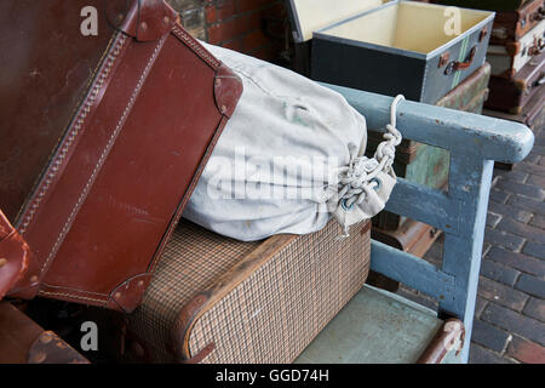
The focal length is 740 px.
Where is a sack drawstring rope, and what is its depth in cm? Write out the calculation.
Position in the image: (368, 167)
Edge pixels: (342, 237), (403, 97)
Apparent size = sqrt((403 - 342)^2 + (237 - 97)^2) = 153 px
Physical size ≈ 26.0 cm
Distance = focal length * physical size / apparent size = 740 * 26.0 / 153 = 125.8 cm
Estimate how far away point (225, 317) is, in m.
1.171
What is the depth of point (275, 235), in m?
1.267
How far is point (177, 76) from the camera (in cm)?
112.2
